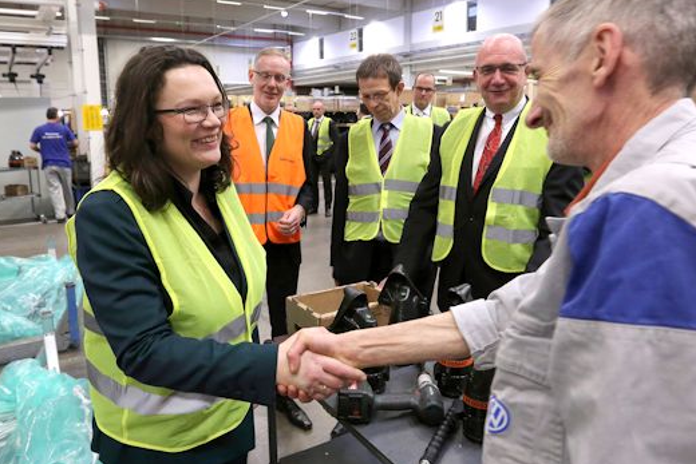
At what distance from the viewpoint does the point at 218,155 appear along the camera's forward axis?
1266mm

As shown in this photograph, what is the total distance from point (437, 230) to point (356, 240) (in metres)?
0.76

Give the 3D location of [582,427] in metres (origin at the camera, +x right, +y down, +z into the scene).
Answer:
(0.25, 0.21, 0.57)

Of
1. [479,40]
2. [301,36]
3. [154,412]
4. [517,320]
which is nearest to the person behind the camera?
[517,320]

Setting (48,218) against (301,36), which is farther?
(301,36)

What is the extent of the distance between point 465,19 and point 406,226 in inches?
442

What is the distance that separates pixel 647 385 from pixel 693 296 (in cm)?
10

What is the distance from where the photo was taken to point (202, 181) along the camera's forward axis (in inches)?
52.9

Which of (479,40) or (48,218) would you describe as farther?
(479,40)

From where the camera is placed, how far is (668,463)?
20.0 inches

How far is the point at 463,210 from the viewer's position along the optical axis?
214 centimetres

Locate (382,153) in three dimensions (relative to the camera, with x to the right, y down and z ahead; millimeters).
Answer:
(202, -475, 3052)

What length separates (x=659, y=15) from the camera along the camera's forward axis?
0.67m

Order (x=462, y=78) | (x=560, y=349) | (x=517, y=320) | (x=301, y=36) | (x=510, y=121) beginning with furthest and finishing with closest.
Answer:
(x=301, y=36), (x=462, y=78), (x=510, y=121), (x=517, y=320), (x=560, y=349)

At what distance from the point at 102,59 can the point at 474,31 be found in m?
12.0

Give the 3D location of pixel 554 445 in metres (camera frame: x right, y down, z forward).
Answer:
(0.26, 0.27, 0.67)

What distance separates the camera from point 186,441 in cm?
110

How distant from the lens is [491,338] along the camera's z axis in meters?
1.13

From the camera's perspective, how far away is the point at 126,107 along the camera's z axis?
44.4 inches

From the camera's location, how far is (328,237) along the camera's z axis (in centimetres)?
680

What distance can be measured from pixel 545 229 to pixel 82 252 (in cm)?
157

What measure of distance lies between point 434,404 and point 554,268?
0.87 meters

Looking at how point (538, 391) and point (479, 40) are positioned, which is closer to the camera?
point (538, 391)
